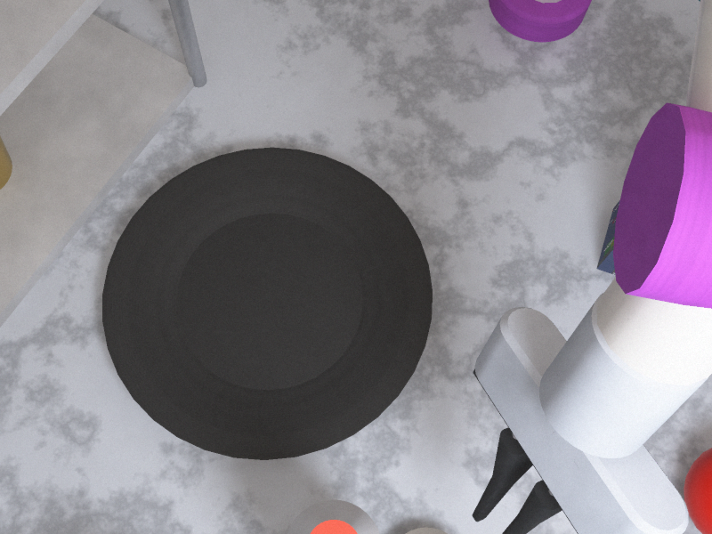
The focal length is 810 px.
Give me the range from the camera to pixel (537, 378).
Somewhere near 15.8 in.
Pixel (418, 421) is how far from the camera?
Somewhere near 24.8 in.
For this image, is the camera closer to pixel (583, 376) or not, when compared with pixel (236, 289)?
Yes
